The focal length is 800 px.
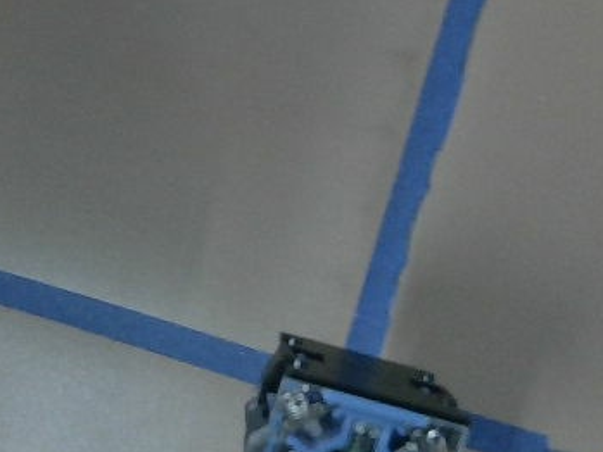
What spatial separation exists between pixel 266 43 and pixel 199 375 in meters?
0.094

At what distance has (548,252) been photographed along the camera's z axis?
0.702 ft

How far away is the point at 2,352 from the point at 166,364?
0.162 feet

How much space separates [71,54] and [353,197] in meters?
0.088

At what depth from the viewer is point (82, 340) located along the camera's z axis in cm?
22.8

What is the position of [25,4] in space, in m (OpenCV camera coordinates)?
(-0.077, -0.062, 0.222)

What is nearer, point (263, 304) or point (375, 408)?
point (375, 408)

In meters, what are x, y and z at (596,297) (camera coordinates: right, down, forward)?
(0.077, 0.019, 0.214)

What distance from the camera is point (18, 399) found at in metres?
0.231

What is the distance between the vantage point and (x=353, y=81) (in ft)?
0.705

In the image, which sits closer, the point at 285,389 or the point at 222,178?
the point at 285,389

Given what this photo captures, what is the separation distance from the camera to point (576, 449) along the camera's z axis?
21.7 centimetres

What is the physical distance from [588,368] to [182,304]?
0.111m

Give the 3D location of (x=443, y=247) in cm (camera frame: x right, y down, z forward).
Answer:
(3.8, 0.6, 21.6)

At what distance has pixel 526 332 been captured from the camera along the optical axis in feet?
0.709

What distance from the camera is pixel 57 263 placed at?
22.6 centimetres

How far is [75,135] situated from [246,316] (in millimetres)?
70

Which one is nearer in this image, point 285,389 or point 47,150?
point 285,389

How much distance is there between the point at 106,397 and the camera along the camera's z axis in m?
0.228

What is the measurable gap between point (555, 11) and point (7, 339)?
17.5 cm

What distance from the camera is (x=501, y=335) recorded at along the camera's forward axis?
21.7 centimetres
